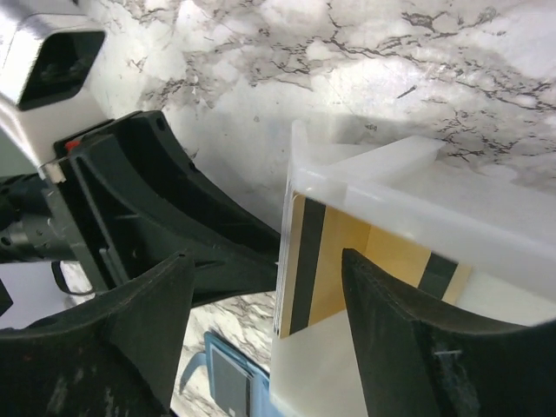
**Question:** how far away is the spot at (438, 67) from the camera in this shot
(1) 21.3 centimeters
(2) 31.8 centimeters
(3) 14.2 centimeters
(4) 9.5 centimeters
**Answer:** 3

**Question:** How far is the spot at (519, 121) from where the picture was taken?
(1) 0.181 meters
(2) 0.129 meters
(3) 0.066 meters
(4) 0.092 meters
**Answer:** 2

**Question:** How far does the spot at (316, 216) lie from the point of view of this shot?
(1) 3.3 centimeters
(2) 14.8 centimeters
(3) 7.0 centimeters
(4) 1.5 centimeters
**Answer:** 2

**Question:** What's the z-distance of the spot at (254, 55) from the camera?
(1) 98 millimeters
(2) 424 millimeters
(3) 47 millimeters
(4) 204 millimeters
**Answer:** 4

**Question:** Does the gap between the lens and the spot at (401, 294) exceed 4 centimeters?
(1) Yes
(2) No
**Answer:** 1

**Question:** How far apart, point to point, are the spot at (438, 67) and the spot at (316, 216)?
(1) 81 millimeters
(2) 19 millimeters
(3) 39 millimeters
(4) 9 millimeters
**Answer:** 1

